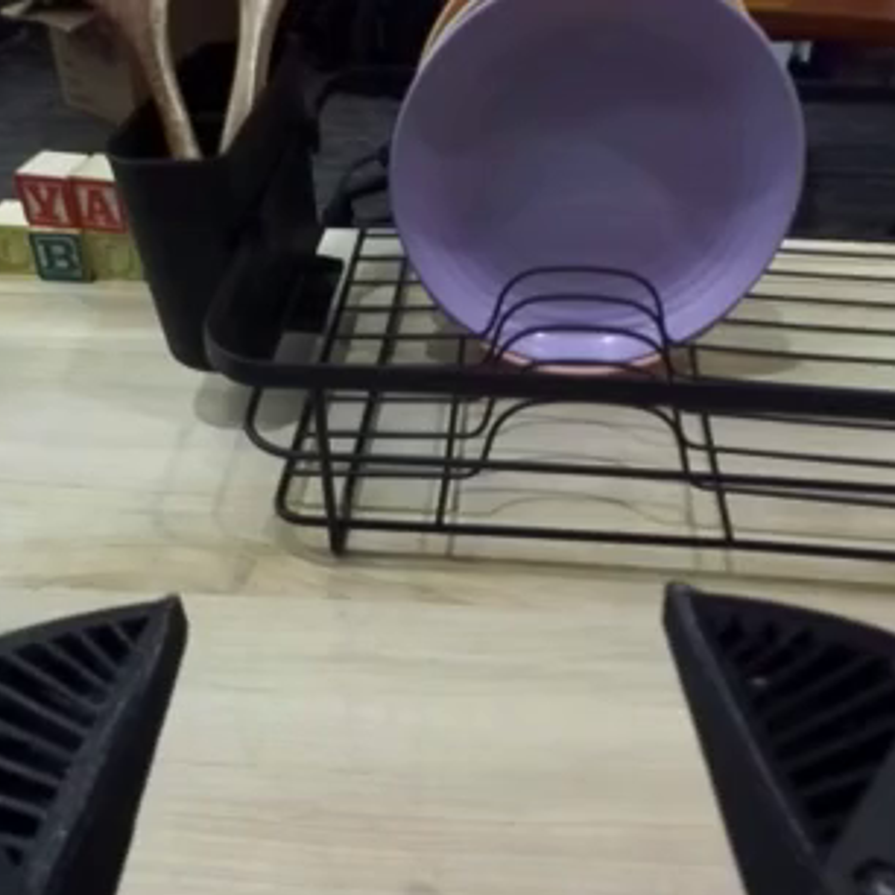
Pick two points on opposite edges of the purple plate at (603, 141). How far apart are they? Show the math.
Actual size ≈ 17.5 cm
Edge pixels: (393, 182), (799, 182)
Size in pixels = 799 − 393 = 406 px
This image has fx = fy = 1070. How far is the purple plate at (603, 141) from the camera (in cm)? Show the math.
Depth = focal length × actual size ÷ size in pixels = 1070 × 17.5 ÷ 406 = 46.1 cm
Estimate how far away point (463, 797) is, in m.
0.338
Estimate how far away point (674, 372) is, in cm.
50.7
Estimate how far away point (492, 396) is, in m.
0.355
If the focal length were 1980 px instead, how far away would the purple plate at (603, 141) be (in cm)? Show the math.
Depth = focal length × actual size ÷ size in pixels = 1980 × 17.5 ÷ 406 = 85.3 cm
